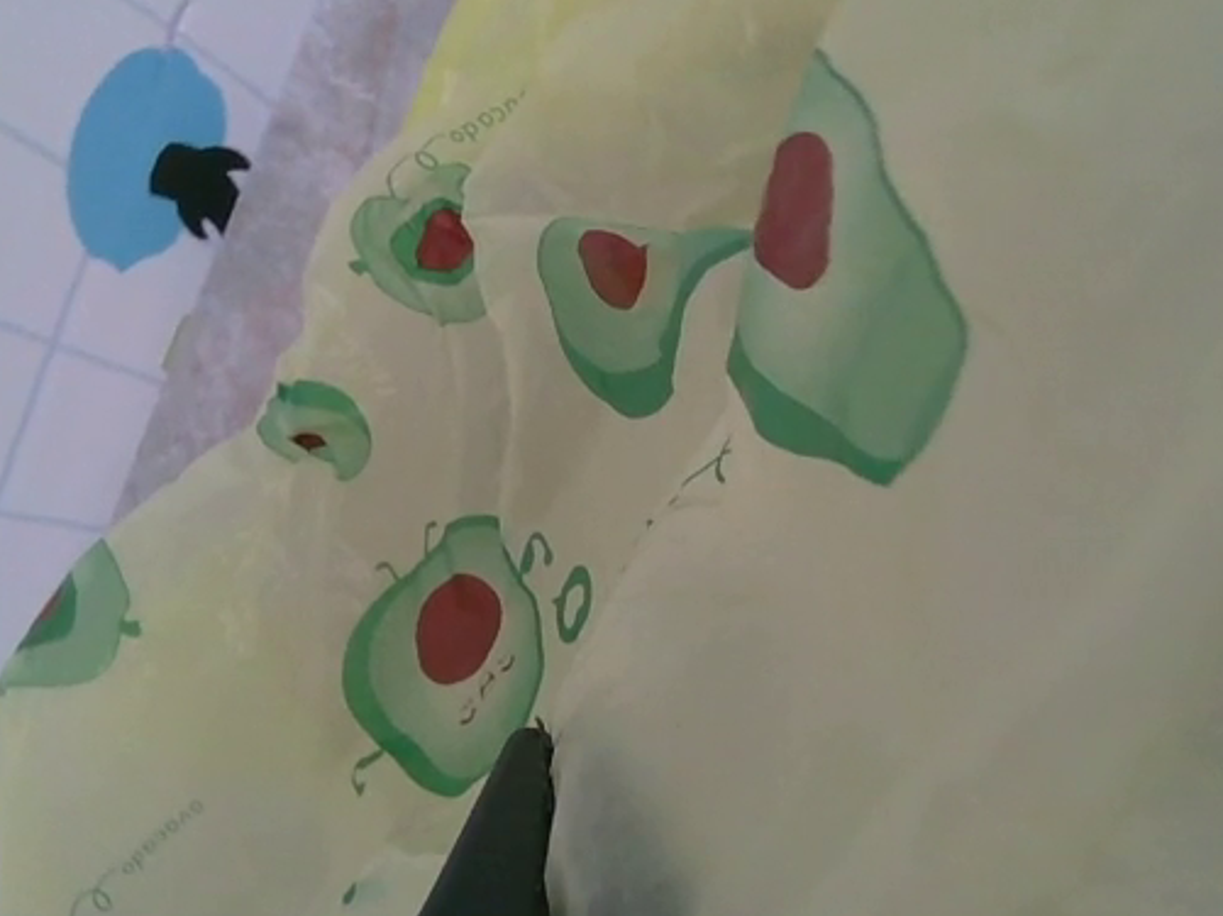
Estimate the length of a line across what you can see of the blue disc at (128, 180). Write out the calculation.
Real size ≈ 8.9 cm
Edges: (96, 257), (182, 53)
Size in the image = √((182 − 96)² + (257 − 53)²) = 221 px
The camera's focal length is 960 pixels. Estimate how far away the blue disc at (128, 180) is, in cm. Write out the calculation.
Depth = focal length × real size / size in the image = 960 × 8.9 / 221 = 38.7 cm
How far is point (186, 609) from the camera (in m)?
0.228
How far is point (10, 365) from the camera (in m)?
0.365
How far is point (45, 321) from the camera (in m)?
0.370
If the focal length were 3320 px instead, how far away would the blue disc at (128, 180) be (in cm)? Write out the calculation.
Depth = focal length × real size / size in the image = 3320 × 8.9 / 221 = 133.7 cm
